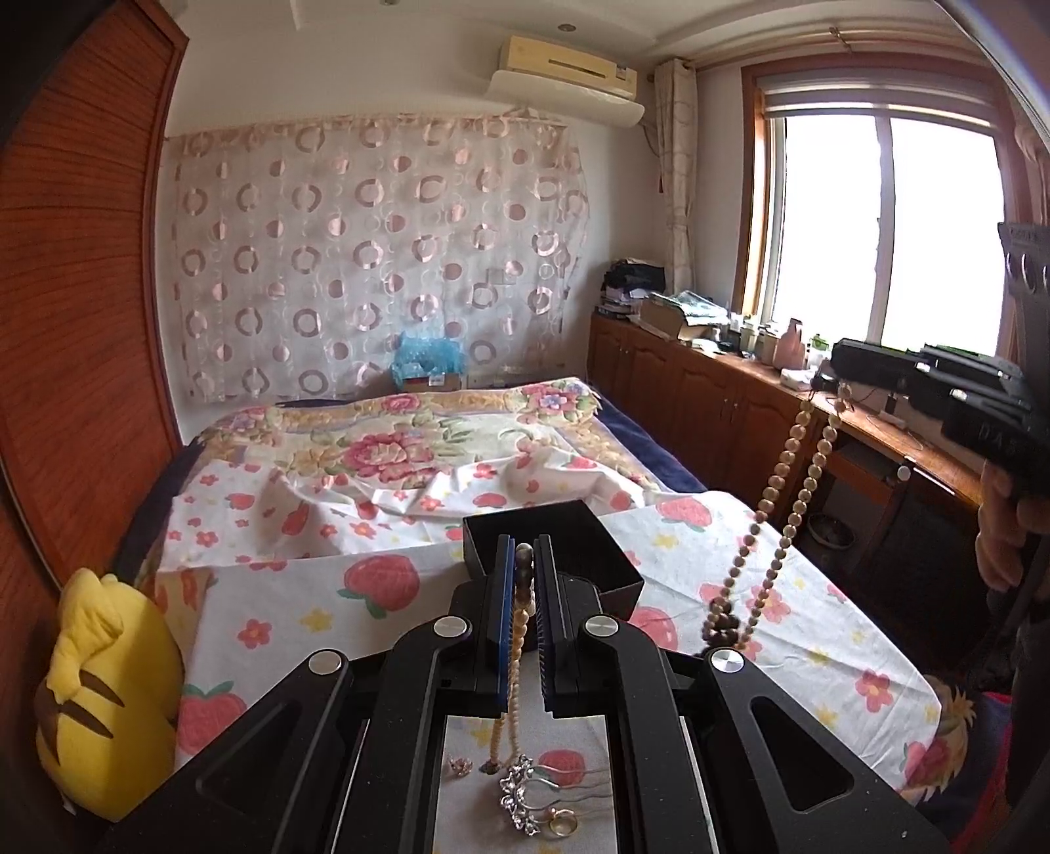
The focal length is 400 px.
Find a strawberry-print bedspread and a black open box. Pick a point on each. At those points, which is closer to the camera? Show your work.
Strawberry-print bedspread: pixel (328, 604), depth ≈ 32.8 cm
Black open box: pixel (610, 558), depth ≈ 36.3 cm
Compare the depths: 32.8 < 36.3
Closer: strawberry-print bedspread
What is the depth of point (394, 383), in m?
2.047
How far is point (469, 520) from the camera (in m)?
0.378
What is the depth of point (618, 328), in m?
2.130
